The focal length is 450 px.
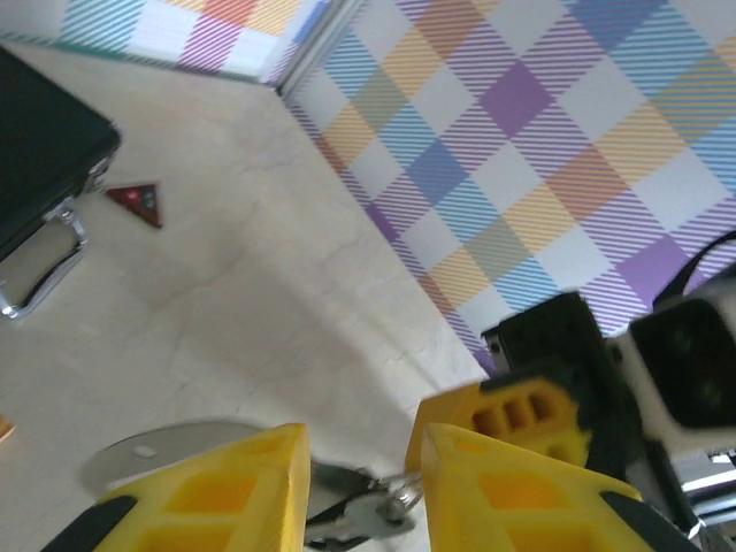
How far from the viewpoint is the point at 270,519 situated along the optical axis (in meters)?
0.060

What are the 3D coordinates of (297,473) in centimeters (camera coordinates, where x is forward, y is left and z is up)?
(7.9, 1.1, -3.4)

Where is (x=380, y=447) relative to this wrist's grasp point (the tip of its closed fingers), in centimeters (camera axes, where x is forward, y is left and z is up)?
(41.5, -2.0, -15.7)

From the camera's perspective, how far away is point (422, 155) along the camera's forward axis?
2.706 feet

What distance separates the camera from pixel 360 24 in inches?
32.35

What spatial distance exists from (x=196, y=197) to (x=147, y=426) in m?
0.287

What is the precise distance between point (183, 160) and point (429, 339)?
0.438m

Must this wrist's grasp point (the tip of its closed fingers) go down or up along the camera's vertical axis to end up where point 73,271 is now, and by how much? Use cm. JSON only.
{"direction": "up", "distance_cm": 4.0}

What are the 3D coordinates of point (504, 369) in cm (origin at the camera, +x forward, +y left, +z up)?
(22.5, -7.1, -4.6)

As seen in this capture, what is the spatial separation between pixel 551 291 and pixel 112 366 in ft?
2.184

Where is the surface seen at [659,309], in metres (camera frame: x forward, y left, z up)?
(0.149, -0.100, -0.011)

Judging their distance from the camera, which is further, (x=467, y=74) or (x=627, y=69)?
(x=467, y=74)

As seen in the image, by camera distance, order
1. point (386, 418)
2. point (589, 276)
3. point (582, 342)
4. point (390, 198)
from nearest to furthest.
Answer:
point (582, 342) → point (386, 418) → point (589, 276) → point (390, 198)

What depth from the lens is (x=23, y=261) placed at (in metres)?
0.359

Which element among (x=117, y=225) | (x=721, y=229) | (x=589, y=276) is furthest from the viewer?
(x=589, y=276)

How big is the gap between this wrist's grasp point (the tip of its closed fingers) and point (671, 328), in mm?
115

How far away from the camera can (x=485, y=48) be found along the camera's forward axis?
730mm

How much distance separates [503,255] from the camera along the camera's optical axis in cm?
79.4

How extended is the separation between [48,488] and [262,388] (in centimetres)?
19.2

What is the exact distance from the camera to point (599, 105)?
67.1cm

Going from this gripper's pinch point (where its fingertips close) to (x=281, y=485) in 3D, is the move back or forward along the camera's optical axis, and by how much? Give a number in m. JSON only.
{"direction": "back", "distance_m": 0.026}

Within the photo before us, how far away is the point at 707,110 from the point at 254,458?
771mm

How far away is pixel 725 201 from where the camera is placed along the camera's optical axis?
625 millimetres

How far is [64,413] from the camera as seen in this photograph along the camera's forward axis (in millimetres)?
324

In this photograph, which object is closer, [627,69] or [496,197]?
[627,69]

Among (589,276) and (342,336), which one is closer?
(342,336)

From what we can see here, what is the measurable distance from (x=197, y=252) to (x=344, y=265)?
0.237 metres
